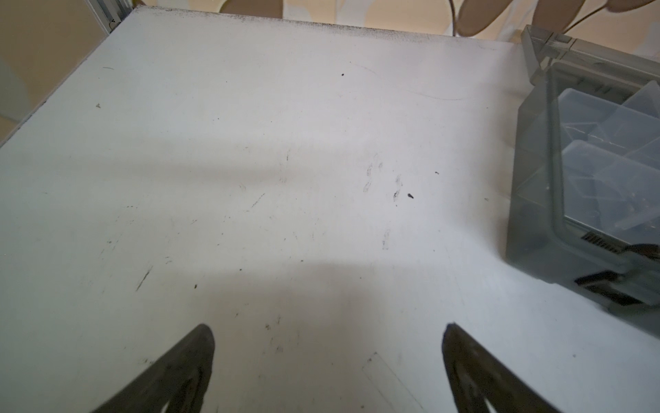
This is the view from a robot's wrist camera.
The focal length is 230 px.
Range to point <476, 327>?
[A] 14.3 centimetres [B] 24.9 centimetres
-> A
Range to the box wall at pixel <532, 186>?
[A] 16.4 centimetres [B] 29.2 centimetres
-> A
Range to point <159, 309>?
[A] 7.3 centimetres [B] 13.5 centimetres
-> B
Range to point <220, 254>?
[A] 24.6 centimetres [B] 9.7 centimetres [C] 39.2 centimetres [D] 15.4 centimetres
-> D
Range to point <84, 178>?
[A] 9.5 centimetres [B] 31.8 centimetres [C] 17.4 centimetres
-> C
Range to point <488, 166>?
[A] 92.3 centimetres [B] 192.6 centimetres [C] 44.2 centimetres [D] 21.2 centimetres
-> D
